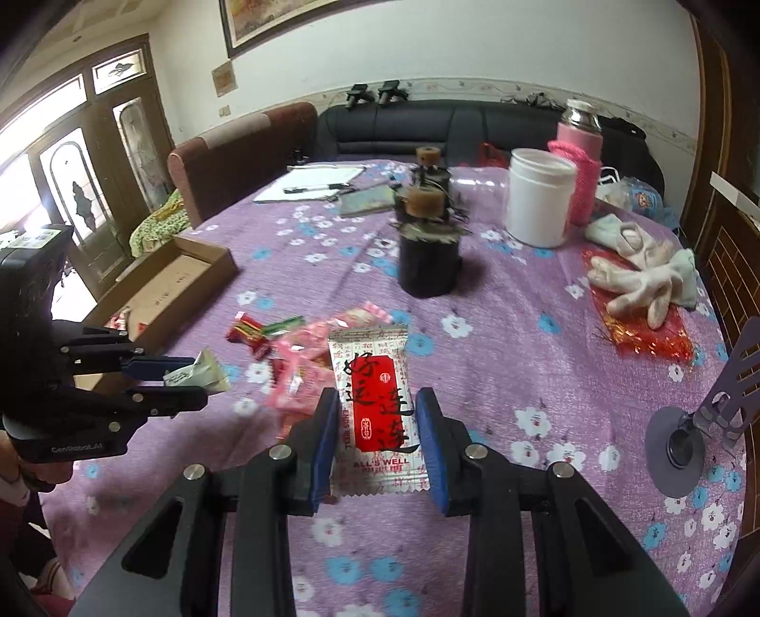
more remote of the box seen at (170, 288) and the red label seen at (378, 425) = box
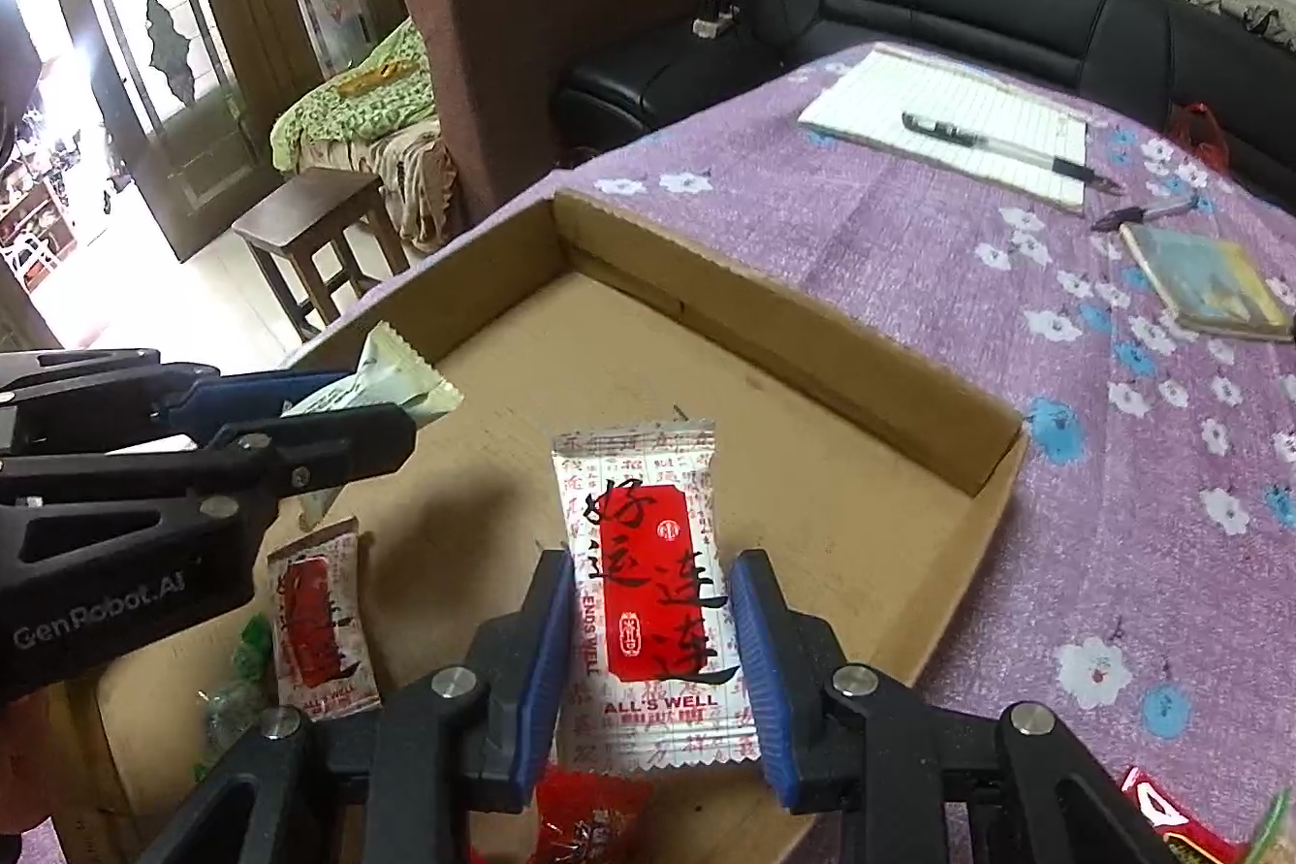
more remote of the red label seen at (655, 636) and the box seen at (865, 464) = box
